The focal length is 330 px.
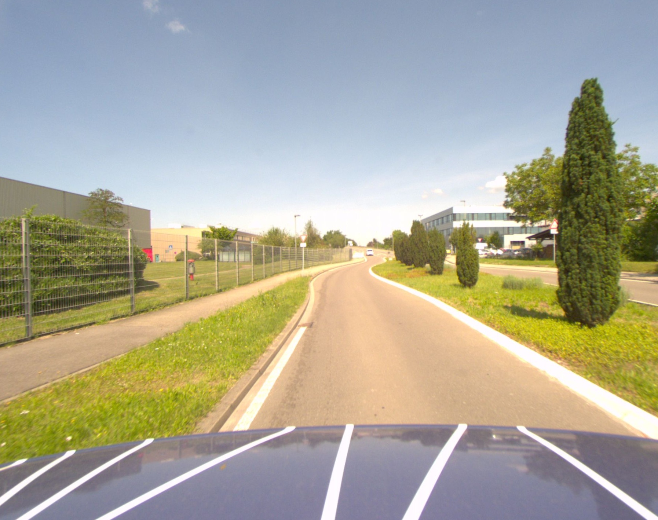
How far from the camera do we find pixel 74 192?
58202mm

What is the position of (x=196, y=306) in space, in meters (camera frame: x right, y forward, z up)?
(-4.06, 10.67, -1.45)

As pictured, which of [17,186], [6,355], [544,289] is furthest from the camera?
[17,186]

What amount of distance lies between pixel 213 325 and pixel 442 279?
42.1ft

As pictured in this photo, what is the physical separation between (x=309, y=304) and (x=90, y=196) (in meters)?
60.3

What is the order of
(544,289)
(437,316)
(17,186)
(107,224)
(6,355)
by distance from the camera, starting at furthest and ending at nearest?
(107,224), (17,186), (544,289), (437,316), (6,355)

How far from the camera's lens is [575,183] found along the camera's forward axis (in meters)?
5.19

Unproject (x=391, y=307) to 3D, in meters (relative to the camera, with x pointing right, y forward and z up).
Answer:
(1.97, 10.11, -1.47)

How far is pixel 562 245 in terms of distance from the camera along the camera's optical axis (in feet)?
17.9

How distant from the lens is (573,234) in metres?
5.30

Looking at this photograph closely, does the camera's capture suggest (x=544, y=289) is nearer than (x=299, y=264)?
Yes

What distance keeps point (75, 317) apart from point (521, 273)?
22.9 m

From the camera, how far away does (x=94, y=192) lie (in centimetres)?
5731

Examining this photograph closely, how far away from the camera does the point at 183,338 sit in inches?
256

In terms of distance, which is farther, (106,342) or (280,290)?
(280,290)

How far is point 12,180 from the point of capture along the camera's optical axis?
48.0 metres

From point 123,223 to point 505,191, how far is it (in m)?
70.1

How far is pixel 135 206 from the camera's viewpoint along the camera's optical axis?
74.3m

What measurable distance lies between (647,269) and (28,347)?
78.8 ft

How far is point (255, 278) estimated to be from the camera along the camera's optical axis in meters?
18.6

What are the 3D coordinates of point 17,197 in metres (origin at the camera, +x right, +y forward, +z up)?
(-42.29, 48.65, 8.47)

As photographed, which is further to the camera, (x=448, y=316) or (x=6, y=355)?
(x=448, y=316)

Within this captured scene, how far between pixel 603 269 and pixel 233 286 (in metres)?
15.2
